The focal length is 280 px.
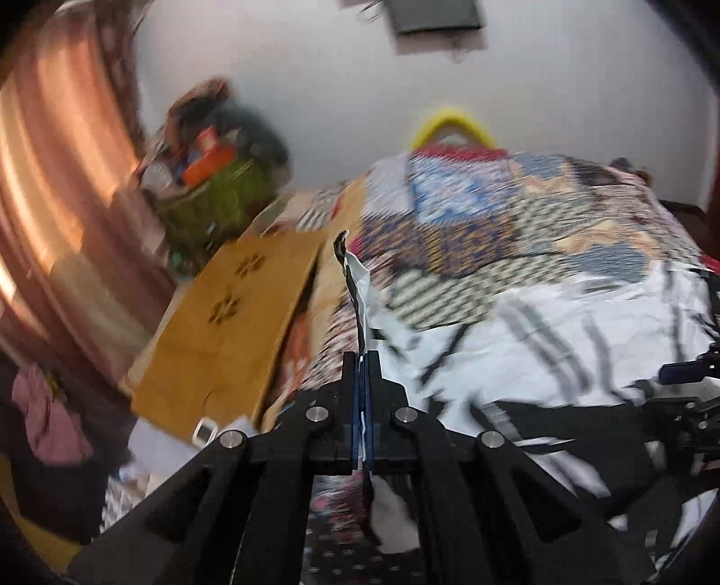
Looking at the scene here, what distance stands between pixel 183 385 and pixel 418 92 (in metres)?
1.37

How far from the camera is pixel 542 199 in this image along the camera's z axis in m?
0.43

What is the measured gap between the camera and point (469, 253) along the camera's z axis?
428 mm

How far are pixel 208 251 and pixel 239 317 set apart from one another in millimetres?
1128

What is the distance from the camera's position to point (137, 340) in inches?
40.42

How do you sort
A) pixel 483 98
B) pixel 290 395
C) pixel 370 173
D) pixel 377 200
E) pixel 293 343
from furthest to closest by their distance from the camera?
pixel 483 98 → pixel 370 173 → pixel 377 200 → pixel 293 343 → pixel 290 395

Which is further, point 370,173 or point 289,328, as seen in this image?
point 370,173

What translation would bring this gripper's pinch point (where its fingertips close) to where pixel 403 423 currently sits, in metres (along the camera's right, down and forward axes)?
(0.013, 0.004, -0.057)

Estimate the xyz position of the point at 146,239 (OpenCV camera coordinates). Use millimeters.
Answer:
(-1179, -276, 1163)

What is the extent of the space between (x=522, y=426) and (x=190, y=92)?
165.7 cm

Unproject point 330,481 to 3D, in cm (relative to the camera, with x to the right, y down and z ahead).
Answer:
(-2.6, 16.1, 19.1)

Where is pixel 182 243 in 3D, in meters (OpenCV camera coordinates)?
(-1.012, -0.262, 1.316)

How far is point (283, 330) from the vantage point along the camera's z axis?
0.44m

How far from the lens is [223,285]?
571mm

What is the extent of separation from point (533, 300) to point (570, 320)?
0.170ft

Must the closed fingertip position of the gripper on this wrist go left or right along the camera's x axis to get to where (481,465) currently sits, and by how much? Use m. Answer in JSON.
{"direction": "right", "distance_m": 0.032}

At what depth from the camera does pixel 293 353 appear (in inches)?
17.25

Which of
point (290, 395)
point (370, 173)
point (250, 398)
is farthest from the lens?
point (370, 173)

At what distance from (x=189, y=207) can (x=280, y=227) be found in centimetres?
77.8

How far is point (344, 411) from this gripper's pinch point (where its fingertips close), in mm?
48

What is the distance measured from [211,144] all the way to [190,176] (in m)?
0.18

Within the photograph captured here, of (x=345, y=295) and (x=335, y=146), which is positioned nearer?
(x=345, y=295)

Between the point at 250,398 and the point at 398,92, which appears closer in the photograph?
the point at 250,398

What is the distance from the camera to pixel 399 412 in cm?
7.8

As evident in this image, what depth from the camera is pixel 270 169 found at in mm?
1383

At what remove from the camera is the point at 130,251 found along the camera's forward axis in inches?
40.39

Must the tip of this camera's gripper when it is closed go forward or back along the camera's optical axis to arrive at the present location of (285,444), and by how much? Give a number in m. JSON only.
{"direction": "back", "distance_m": 0.065}
